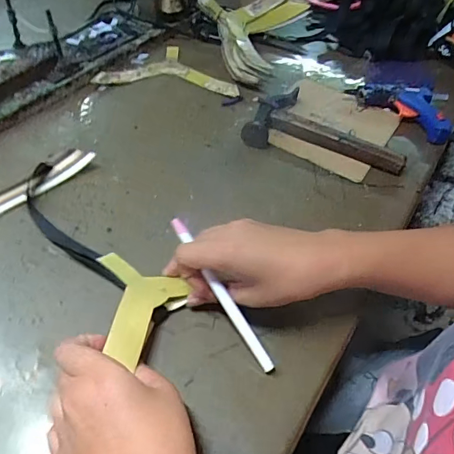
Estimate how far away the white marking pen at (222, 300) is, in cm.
33.6
